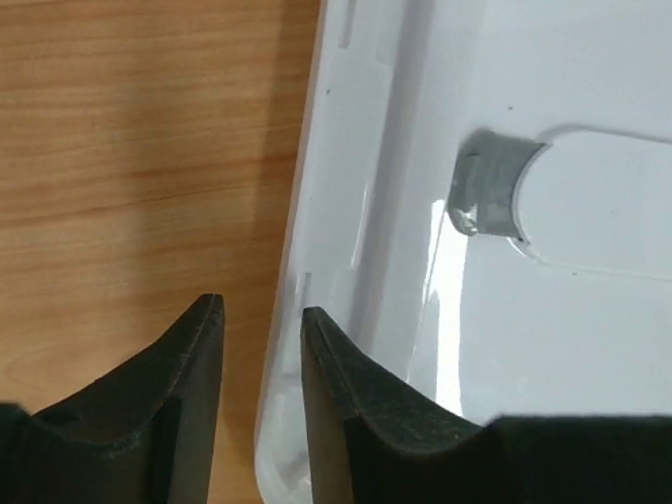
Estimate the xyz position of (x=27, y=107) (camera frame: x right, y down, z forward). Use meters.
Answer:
(-0.080, -0.038, 0.143)

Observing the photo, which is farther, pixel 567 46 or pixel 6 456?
pixel 567 46

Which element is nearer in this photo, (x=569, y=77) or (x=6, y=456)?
(x=6, y=456)

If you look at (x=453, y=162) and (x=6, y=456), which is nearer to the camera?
(x=6, y=456)

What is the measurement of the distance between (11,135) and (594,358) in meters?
0.182

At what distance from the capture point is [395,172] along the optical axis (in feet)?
0.540

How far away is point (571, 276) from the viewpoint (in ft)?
0.601

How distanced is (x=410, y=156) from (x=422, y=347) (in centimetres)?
5.7

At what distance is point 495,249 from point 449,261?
0.046 feet

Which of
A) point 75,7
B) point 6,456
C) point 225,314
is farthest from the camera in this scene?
point 225,314

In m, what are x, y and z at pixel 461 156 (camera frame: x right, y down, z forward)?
(0.034, -0.027, 0.167)

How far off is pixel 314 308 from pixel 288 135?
0.049m

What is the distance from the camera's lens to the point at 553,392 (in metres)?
0.191

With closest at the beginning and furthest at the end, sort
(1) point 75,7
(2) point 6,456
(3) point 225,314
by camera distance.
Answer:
1. (2) point 6,456
2. (1) point 75,7
3. (3) point 225,314

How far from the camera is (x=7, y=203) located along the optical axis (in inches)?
5.78

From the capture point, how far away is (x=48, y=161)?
14.7 cm

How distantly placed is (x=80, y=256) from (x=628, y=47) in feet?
0.532

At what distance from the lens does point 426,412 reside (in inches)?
3.28

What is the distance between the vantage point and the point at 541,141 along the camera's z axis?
0.172 metres

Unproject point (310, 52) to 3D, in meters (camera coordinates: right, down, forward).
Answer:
(-0.007, -0.053, 0.154)

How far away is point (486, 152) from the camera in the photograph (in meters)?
0.169

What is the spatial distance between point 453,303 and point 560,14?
0.278 ft

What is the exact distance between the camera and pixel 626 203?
180mm
